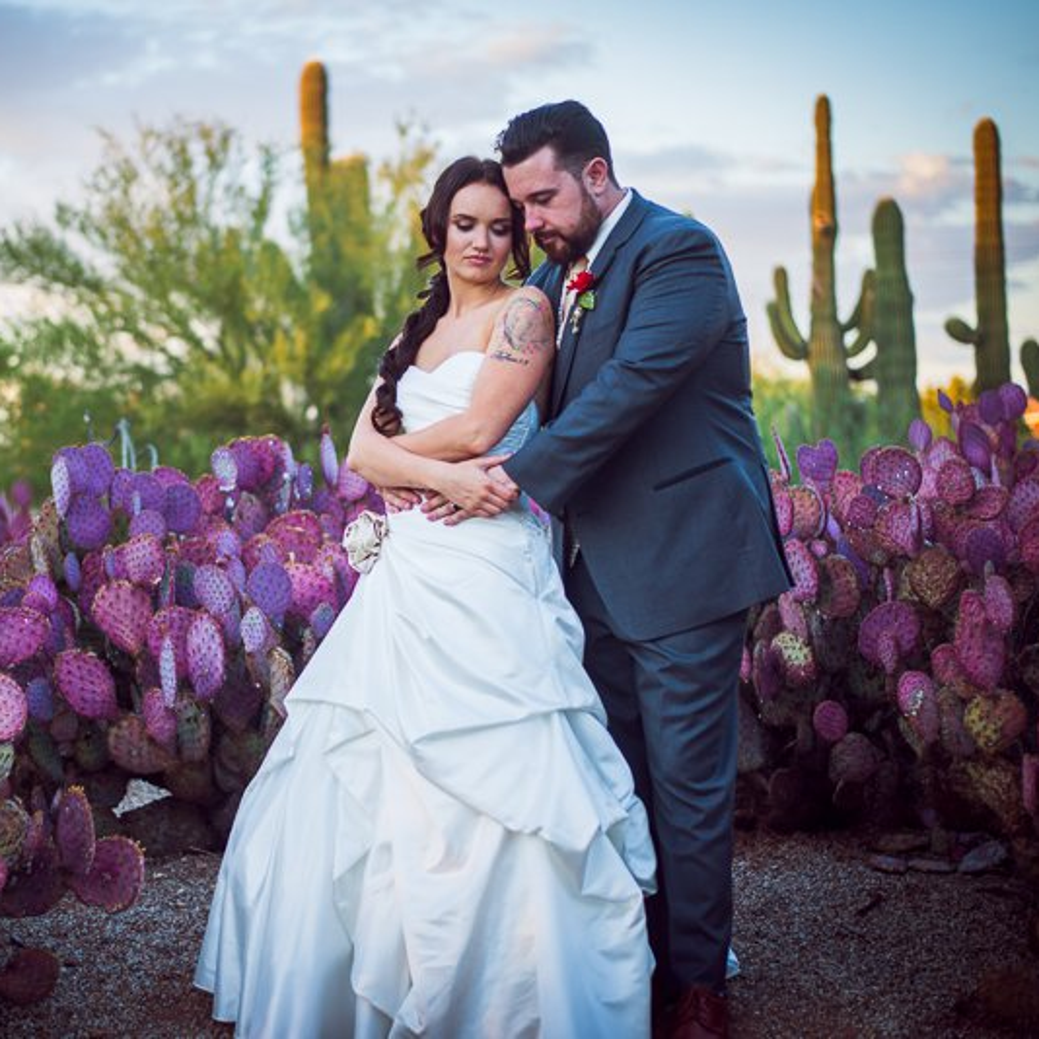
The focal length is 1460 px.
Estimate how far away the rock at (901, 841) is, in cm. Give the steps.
Endpoints: (875, 842), (929, 842)
Physical size: about 17.8 cm
Size in pixels = 929 - 875 = 54 px
Distance from the camera = focal length * physical size / size in pixels = 1460 * 17.8 / 54 = 481.3 cm
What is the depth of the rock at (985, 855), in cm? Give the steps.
Endpoints: (957, 868), (1006, 849)
Physical size: about 16.8 cm
Size in pixels = sqrt((1006 - 957)^2 + (868 - 849)^2) = 53 px
Distance from the camera = focal length * physical size / size in pixels = 1460 * 16.8 / 53 = 462.8 cm
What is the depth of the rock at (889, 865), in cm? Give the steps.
Endpoints: (867, 859), (907, 869)
Physical size: about 13.1 cm
Size in pixels = sqrt((907 - 867)^2 + (869 - 859)^2) = 41 px
Distance from the camera = focal length * physical size / size in pixels = 1460 * 13.1 / 41 = 466.5 cm
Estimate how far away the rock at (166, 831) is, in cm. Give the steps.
Endpoints: (121, 827), (211, 828)
Physical size: about 30.0 cm
Size in pixels = sqrt((211 - 121)^2 + (828 - 827)^2) = 90 px
Distance from the camera = focal length * physical size / size in pixels = 1460 * 30.0 / 90 = 486.7 cm
